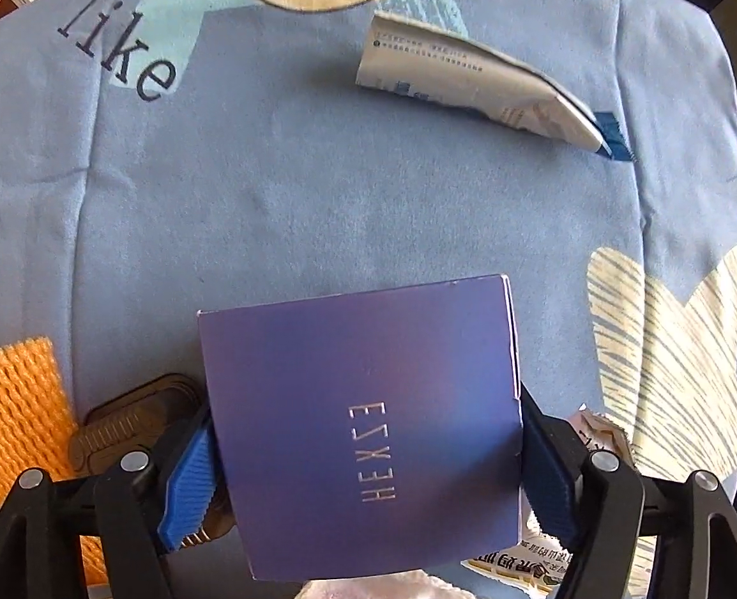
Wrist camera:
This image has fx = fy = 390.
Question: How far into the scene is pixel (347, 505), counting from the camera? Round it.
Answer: roughly 9 cm

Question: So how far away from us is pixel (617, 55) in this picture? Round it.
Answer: roughly 15 cm

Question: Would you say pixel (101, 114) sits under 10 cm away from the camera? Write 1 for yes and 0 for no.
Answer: 0

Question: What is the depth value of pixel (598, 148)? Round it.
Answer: roughly 14 cm

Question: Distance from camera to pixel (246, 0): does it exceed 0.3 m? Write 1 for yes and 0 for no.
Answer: 0

